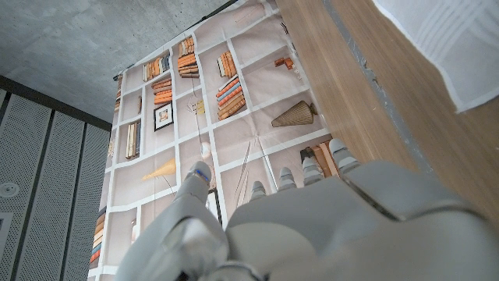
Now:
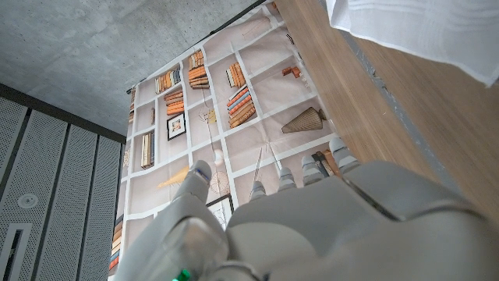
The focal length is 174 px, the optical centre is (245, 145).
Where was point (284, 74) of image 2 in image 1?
[276, 65]
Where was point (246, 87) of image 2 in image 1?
[237, 78]
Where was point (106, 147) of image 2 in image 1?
[93, 136]
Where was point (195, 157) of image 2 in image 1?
[182, 149]
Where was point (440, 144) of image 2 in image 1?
[430, 145]
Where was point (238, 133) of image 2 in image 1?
[226, 126]
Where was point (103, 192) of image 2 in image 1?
[90, 182]
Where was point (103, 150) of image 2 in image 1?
[90, 139]
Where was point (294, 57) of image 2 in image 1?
[287, 47]
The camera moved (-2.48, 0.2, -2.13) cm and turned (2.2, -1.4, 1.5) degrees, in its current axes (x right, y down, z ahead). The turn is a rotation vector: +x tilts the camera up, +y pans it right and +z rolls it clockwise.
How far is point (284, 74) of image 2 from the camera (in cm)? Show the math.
Same point in image 1: (276, 65)
Lens distortion: small, but non-square pixels can throw off triangulation
Depth by eye ~ 64.6 cm
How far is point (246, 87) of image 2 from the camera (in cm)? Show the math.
Same point in image 1: (237, 78)
Lens distortion: small, but non-square pixels can throw off triangulation
Depth by eye ~ 68.8 cm
